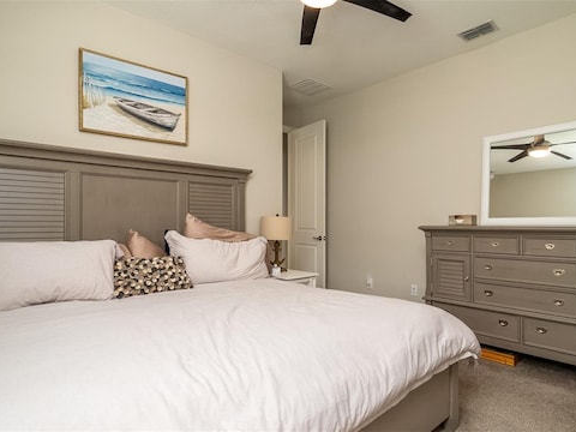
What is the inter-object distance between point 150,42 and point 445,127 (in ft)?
8.88

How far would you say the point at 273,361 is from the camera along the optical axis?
1081 mm

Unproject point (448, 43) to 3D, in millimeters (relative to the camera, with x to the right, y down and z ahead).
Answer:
(1430, -1534, 3089)

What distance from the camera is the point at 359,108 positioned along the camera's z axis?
13.9 feet

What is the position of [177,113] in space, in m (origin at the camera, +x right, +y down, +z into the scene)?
(-0.90, -0.85, 3.10)

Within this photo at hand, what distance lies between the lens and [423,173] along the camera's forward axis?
3.59m

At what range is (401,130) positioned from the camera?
12.5 ft

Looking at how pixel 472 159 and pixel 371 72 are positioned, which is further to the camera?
pixel 371 72

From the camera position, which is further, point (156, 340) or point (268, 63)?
point (268, 63)

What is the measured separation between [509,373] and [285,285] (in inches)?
67.2

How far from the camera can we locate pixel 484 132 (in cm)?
312

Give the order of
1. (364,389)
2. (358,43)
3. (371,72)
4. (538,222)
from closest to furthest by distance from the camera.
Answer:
1. (364,389)
2. (538,222)
3. (358,43)
4. (371,72)

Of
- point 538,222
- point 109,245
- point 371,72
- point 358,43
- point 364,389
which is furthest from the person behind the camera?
point 371,72

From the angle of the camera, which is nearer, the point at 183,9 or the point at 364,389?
the point at 364,389

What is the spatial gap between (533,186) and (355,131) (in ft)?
6.86

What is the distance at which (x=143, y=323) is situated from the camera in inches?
55.7

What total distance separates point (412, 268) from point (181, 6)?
10.1 ft

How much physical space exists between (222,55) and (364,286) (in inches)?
111

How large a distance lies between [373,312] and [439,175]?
2.36 meters

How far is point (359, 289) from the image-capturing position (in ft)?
13.7

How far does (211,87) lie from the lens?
3.32m

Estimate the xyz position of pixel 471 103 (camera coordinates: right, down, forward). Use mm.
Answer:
(1713, -1049, 3220)

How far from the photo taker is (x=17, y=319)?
1.55 m
